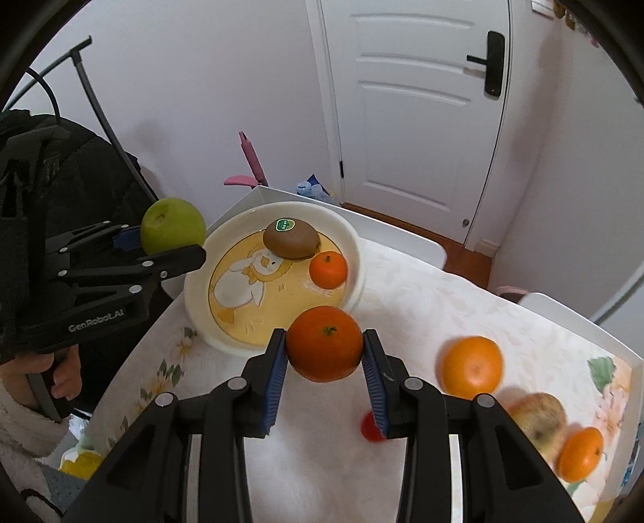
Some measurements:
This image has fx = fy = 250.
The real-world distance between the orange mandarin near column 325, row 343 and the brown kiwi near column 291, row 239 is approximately 18.0 cm.
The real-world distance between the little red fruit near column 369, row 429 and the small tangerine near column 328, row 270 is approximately 14.8 cm.
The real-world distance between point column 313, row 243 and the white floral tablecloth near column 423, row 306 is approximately 13.4 cm.
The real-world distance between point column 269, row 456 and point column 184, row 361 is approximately 13.7 cm.
